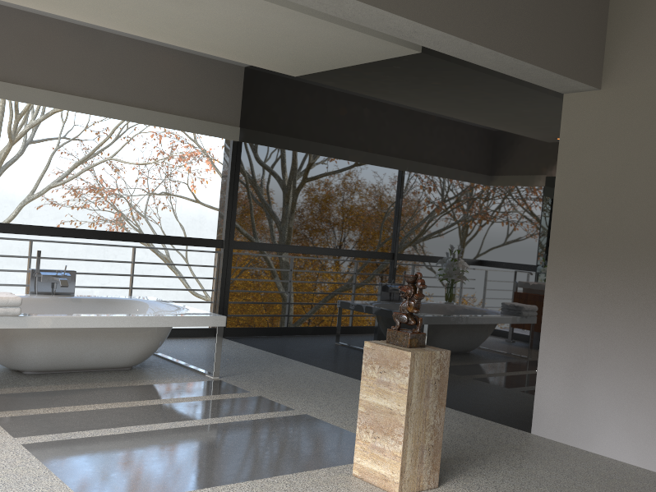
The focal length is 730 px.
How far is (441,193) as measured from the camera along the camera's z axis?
5.75m

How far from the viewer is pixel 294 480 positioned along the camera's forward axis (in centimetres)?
357

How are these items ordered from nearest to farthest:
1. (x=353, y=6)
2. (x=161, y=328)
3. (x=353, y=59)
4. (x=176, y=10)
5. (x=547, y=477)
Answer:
(x=353, y=6) < (x=547, y=477) < (x=176, y=10) < (x=161, y=328) < (x=353, y=59)

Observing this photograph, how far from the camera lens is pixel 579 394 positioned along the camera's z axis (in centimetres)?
475

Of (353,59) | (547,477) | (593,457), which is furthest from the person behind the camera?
(353,59)

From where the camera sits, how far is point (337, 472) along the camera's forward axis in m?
3.76

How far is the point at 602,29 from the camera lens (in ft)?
15.5

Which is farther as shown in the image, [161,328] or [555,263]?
[161,328]

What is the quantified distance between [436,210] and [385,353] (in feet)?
7.78

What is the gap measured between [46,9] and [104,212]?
348cm

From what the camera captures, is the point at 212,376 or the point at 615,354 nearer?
the point at 615,354

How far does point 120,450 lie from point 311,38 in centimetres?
355

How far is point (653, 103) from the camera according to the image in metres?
4.51

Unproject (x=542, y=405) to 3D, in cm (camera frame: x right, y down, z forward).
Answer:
(144, 107, 495)

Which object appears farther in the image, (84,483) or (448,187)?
(448,187)

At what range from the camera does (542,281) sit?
5014 millimetres

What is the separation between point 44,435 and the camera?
153 inches

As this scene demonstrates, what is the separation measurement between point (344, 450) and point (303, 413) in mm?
816

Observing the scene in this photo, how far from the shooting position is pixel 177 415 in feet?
15.1

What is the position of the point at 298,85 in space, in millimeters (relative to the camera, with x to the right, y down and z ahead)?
(-291, -1590, 7240)

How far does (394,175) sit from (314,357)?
1894 millimetres

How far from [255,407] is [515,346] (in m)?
1.86

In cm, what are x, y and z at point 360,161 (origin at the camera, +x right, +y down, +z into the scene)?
(29, -75, 648)
